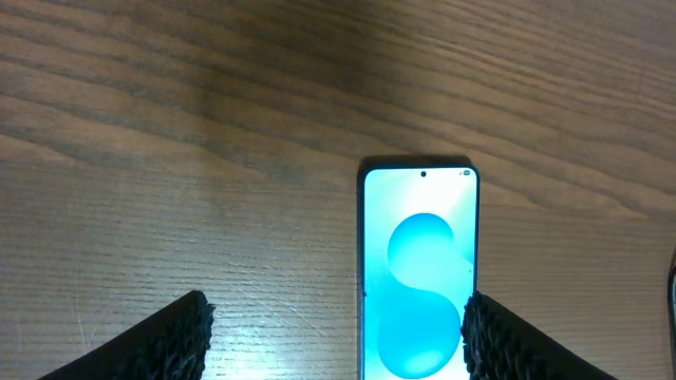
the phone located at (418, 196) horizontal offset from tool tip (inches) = right by 2
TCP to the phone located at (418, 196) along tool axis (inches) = 4
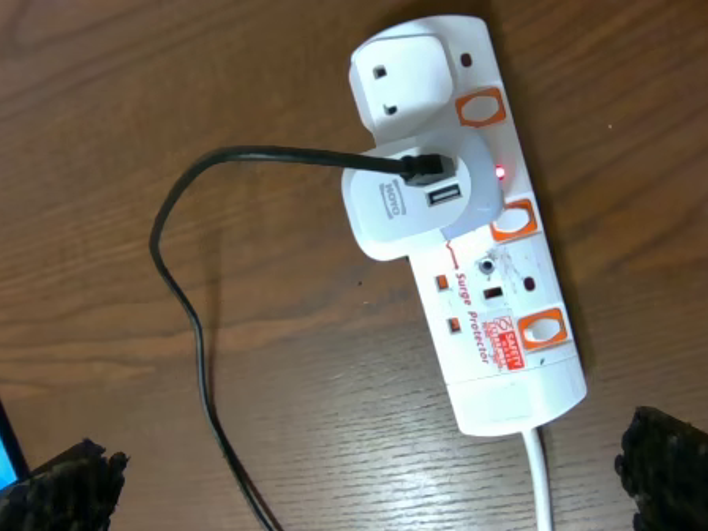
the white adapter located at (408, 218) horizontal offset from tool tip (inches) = right by 1
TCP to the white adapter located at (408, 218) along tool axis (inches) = 6
